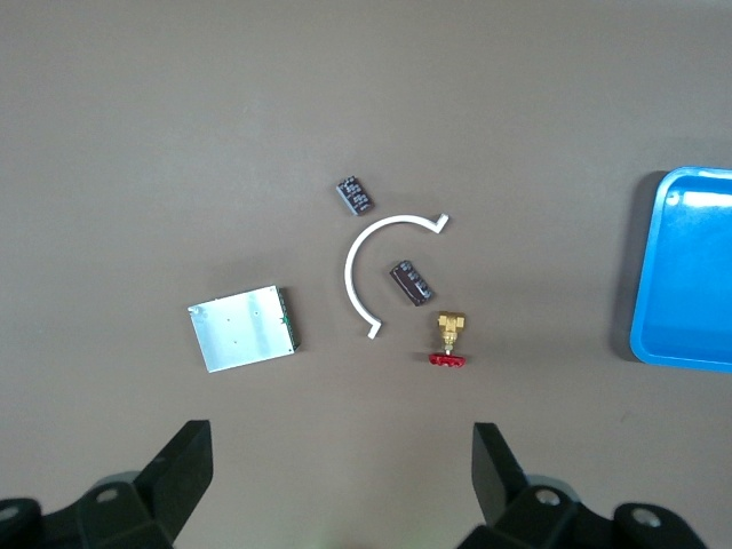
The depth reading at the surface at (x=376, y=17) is 59 centimetres.
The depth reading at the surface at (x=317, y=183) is 62 centimetres.
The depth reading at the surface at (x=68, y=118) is 63 centimetres.
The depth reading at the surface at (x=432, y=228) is 60 centimetres.
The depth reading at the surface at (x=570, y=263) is 62 centimetres.
